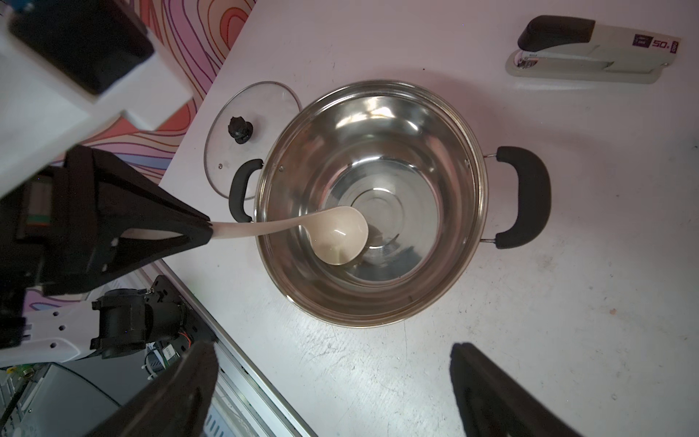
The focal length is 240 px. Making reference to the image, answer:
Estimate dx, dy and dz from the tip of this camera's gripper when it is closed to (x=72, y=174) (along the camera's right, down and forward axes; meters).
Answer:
(-0.133, -0.071, 0.027)

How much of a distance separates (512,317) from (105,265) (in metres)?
0.38

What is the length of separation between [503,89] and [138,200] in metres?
0.44

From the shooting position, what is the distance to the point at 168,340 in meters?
0.46

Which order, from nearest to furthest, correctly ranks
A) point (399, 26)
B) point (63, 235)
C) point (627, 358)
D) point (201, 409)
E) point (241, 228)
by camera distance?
point (201, 409) → point (63, 235) → point (241, 228) → point (627, 358) → point (399, 26)

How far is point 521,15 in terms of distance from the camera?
362 millimetres

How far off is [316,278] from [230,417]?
10.98 inches

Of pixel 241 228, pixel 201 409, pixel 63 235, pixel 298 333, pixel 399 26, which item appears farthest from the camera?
pixel 399 26

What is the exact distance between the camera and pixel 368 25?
46.3 centimetres

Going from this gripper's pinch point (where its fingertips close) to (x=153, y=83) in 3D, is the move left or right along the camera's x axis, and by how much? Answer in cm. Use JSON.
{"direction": "left", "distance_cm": 8.0}

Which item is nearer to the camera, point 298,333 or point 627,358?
point 627,358

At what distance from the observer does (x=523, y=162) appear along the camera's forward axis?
0.698ft

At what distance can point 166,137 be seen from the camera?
0.61 metres

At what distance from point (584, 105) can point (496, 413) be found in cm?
40.2

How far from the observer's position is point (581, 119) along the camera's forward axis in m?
0.31

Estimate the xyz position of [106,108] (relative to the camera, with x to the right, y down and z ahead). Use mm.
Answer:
(-95, -42, 100)

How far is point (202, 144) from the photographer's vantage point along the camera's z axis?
0.57 metres

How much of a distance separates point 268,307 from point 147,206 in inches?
12.15

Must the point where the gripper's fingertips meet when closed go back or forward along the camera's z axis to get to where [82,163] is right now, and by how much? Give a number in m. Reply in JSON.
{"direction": "forward", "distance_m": 0.034}

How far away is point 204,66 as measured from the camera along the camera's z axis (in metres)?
0.61

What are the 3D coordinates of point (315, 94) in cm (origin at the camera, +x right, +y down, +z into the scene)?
(-4.3, -22.3, 47.4)

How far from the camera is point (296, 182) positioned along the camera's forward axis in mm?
368

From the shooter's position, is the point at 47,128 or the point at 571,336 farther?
the point at 571,336

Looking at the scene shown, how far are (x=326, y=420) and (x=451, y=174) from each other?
0.35m

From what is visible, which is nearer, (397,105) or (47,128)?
(47,128)

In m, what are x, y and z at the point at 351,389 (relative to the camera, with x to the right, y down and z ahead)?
(0.020, 0.220, 0.337)

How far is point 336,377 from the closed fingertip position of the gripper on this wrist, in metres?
0.30
